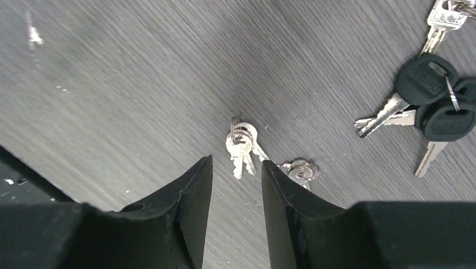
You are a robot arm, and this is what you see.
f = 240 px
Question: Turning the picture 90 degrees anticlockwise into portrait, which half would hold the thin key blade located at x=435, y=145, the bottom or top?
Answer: top

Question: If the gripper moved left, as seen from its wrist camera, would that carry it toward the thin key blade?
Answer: no

